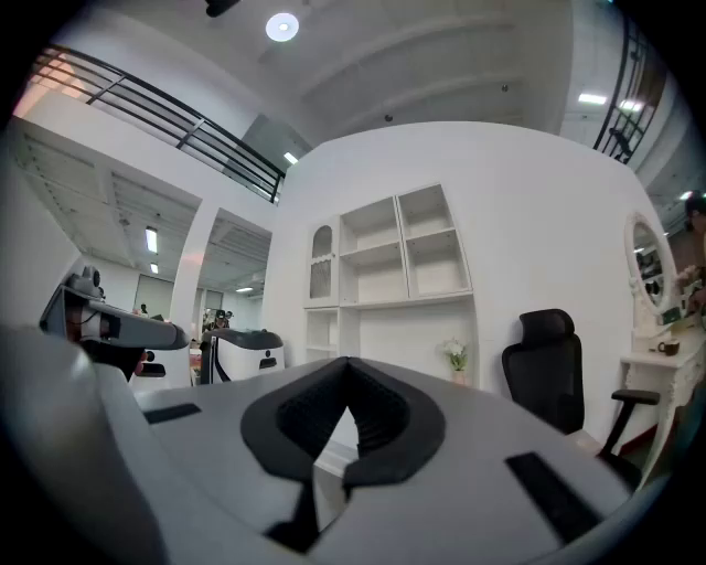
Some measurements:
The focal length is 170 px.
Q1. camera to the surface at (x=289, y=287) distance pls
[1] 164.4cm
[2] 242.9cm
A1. [1] 164.4cm

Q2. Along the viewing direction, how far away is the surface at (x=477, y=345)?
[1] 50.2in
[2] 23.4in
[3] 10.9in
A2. [2] 23.4in

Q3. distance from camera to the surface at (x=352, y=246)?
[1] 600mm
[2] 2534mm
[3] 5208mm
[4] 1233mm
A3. [4] 1233mm

